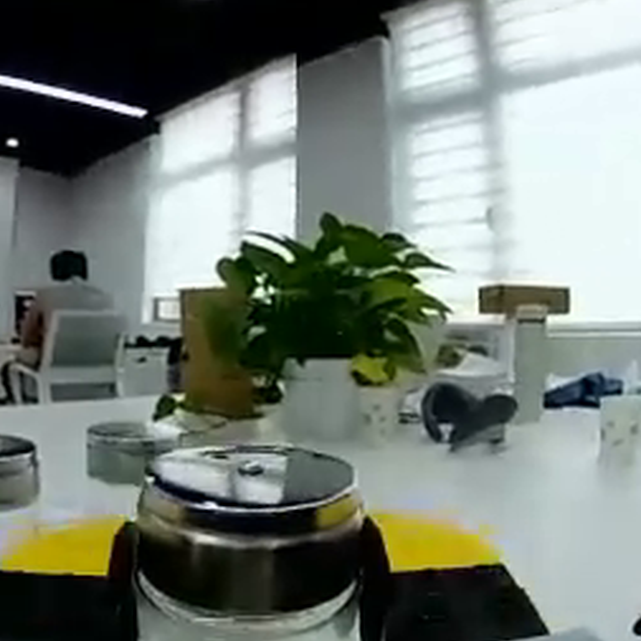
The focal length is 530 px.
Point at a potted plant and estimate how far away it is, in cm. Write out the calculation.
Location: (333, 305)
Opposite edges: (256, 378), (402, 238)
Size in pixels = √((402 - 256)² + (378 - 238)²) = 202 px
Physical size ≈ 32.3 cm
Distance from the camera = focal length × physical size / size in pixels = 530 × 32.3 / 202 = 84.7 cm
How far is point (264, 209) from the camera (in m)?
3.33
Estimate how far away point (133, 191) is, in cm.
456.7
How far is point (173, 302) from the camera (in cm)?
398.4
